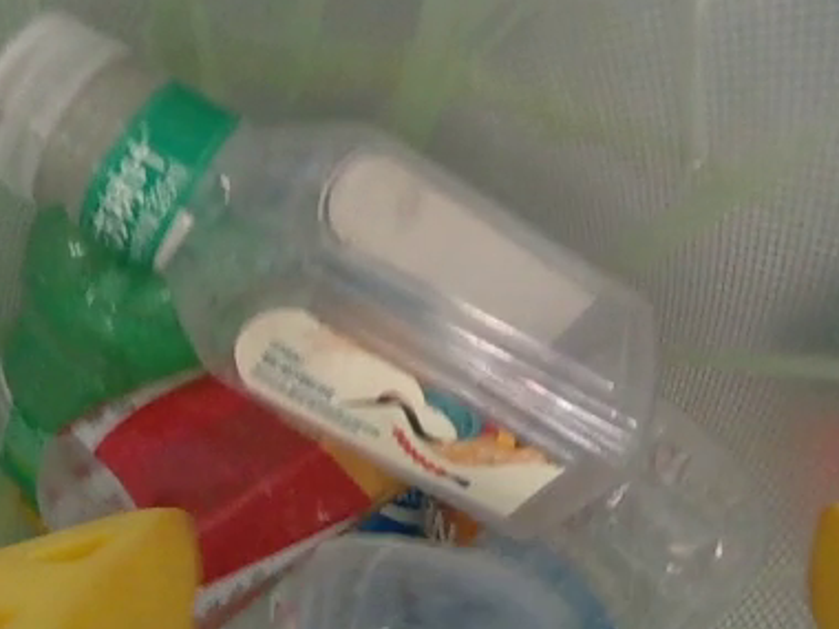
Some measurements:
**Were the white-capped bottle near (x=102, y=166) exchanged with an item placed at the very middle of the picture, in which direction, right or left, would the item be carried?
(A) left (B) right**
(A)

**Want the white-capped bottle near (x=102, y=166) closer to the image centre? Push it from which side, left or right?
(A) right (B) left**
(B)

